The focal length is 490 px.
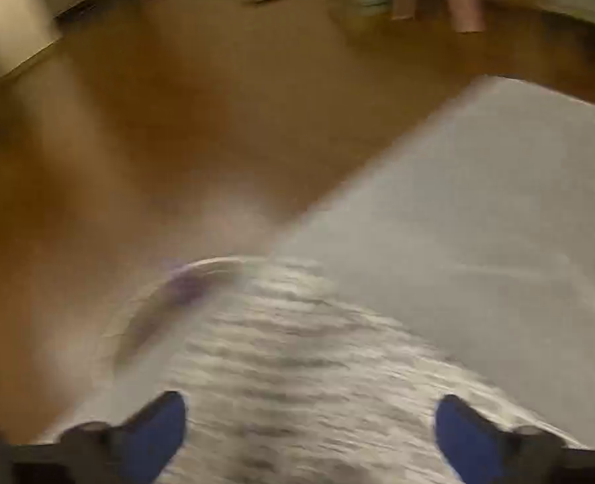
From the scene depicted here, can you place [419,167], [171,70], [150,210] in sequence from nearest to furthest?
1. [419,167]
2. [150,210]
3. [171,70]

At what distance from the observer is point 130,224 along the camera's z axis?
141.9cm

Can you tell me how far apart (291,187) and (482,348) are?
3.550ft

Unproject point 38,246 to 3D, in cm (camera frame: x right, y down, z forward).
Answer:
(-87.5, -0.3, 151.2)

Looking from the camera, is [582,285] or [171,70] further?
[171,70]

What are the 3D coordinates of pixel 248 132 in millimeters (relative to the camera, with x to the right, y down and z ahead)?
(-159, -358, 1585)

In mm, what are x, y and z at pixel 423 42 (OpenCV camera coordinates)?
(471, -767, 1736)

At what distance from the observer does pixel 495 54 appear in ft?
5.089

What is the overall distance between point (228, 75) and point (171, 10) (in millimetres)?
1629

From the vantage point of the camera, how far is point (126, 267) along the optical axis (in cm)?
128.1

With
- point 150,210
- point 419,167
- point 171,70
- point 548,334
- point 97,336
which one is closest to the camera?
point 548,334

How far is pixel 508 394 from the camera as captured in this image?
240 mm

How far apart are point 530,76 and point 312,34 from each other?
3.316ft

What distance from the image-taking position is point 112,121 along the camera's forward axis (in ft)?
6.630

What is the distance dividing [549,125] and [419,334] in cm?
24.6

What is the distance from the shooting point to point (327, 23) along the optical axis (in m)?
2.111

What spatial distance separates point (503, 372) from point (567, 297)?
0.068 m

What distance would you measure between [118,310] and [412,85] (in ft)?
3.676

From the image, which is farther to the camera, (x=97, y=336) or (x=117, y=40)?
(x=117, y=40)

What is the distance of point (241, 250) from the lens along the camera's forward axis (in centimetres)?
119.8

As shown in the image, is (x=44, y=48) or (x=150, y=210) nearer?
(x=150, y=210)

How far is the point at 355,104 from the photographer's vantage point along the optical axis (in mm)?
1528

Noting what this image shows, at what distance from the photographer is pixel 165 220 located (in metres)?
1.378
